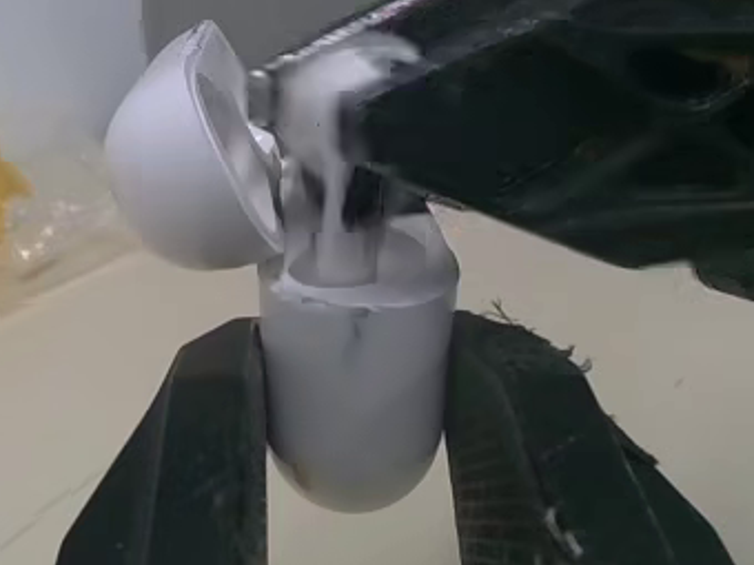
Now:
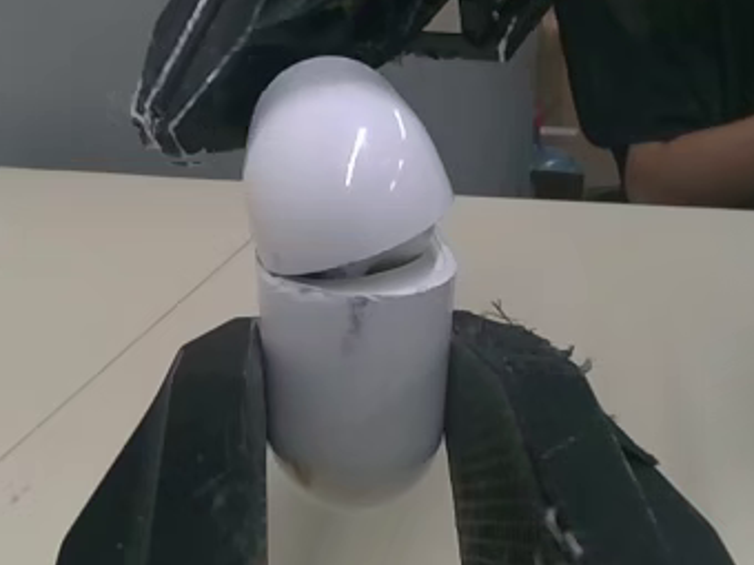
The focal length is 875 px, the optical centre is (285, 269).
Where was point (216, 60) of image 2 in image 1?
moved
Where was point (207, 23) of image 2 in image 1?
moved
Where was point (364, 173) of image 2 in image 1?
moved
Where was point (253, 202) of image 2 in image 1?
moved
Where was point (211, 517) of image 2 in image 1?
on the gripper
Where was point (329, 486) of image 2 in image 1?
on the gripper
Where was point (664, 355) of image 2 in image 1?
out of view
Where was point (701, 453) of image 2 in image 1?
out of view
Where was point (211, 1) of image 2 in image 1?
moved
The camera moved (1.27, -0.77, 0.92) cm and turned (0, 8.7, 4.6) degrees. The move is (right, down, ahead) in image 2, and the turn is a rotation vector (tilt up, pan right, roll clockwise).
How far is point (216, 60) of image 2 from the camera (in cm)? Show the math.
Match in image 1: it moved, so can't triangulate
Estimated depth ≈ 10.0 cm
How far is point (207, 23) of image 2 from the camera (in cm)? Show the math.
Match in image 1: it moved, so can't triangulate
Estimated depth ≈ 10.3 cm
